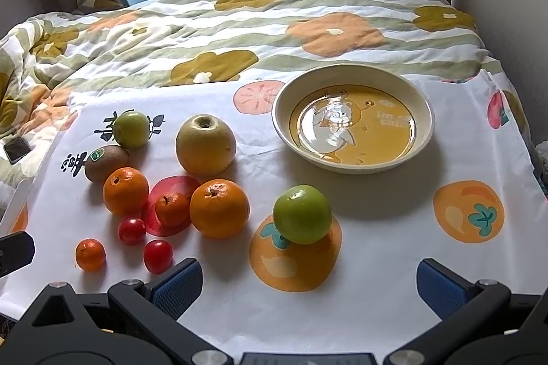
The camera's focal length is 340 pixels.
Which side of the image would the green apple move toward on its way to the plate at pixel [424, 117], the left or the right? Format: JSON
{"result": "right"}

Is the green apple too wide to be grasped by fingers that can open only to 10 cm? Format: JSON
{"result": false}

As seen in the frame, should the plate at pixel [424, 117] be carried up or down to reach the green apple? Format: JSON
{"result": "down"}

